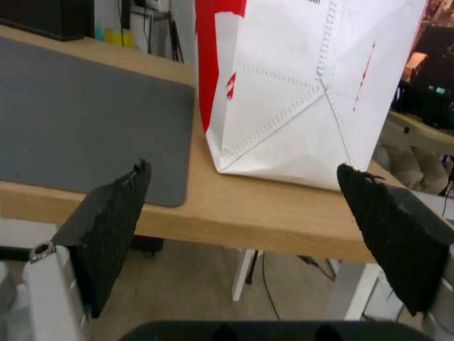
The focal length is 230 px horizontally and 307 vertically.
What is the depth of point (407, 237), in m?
0.084
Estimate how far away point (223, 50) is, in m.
0.243
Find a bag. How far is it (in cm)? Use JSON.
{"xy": [293, 95], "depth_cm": 24.5}
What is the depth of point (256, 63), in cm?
23.6
